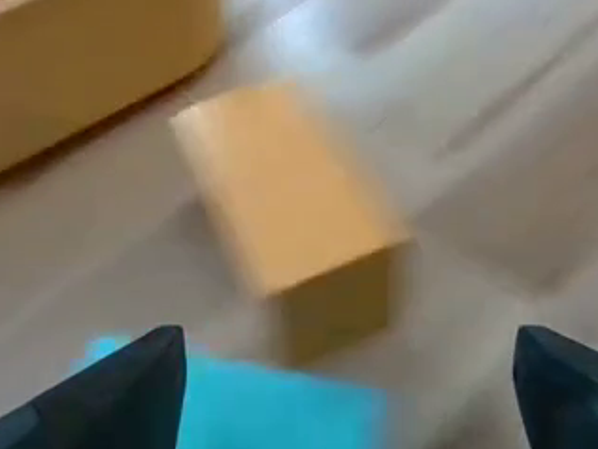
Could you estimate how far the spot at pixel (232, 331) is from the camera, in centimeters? It's 14.1 cm away.
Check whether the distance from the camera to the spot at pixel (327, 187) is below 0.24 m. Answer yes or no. Yes.
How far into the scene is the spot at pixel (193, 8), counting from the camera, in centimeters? I'd say 17.9 cm.
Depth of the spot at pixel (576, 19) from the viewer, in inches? It's about 7.8 in away.
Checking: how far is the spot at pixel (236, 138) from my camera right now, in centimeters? 13.8 cm or so.
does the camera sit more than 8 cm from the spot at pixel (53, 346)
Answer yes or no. Yes.
